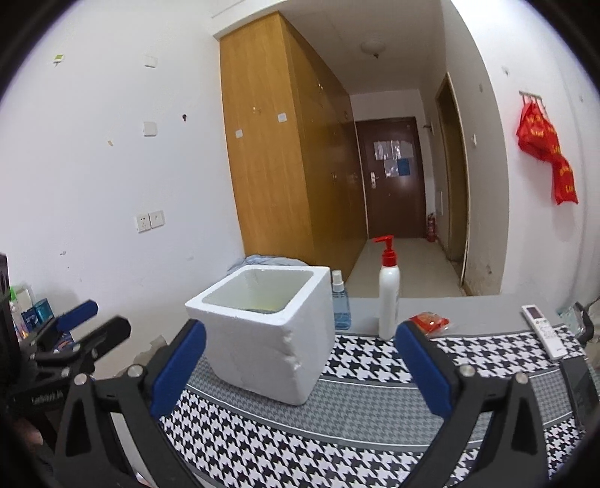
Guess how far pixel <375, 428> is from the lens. roughly 0.231 m
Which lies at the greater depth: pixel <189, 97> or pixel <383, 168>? pixel <383, 168>
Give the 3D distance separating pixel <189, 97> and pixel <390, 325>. roughly 1.685 m
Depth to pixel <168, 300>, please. roughly 1.142 m
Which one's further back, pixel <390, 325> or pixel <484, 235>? pixel <484, 235>
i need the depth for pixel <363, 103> roughly 3.152 m
